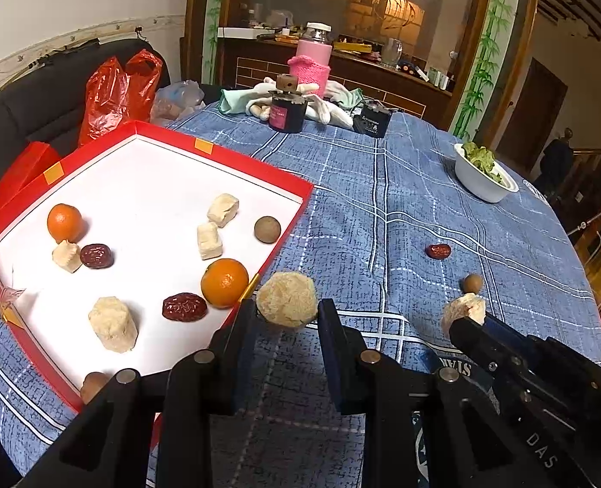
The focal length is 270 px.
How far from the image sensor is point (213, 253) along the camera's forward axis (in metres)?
0.19

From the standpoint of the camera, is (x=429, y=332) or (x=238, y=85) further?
(x=238, y=85)

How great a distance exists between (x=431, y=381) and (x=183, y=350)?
141 mm

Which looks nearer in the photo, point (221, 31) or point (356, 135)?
point (356, 135)

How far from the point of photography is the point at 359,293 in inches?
8.26

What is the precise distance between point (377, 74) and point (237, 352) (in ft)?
4.15

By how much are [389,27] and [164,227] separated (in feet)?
4.67

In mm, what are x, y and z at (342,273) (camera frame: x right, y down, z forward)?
(35, 25, 220)

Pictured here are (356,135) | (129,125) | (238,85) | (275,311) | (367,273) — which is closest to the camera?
(275,311)

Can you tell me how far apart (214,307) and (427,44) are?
4.837ft

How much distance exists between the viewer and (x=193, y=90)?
2.997 feet

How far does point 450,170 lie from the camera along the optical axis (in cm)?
43.8

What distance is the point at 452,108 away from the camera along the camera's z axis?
0.98 metres

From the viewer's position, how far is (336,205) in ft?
0.90

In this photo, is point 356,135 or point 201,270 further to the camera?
point 356,135

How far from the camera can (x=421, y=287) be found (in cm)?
22.7

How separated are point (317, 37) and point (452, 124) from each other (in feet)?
3.63

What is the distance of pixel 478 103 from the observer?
3.335 feet

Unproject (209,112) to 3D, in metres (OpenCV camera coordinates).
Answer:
(-0.149, -0.218, 0.383)

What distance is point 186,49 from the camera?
118.0cm

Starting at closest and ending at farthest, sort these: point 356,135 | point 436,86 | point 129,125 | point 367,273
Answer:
point 367,273 < point 129,125 < point 356,135 < point 436,86

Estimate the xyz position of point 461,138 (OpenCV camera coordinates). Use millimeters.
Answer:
(895, -572, 1185)

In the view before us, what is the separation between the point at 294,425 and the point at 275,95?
1.365 feet
